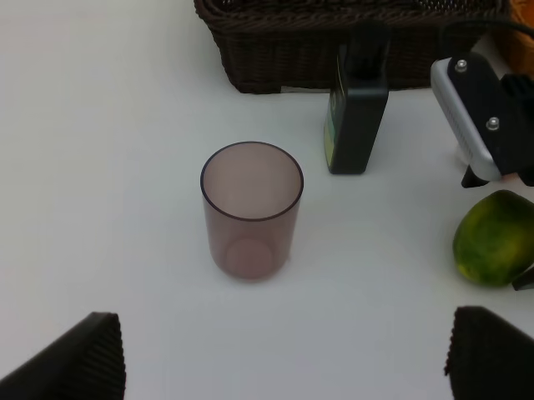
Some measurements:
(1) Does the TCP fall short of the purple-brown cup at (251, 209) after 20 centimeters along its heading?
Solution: yep
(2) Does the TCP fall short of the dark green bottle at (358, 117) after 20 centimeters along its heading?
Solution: yep
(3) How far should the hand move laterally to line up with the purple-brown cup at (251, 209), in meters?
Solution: Maybe 0.018 meters to the left.
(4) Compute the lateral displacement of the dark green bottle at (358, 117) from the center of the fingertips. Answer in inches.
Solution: 2.9 inches to the right, roughly.
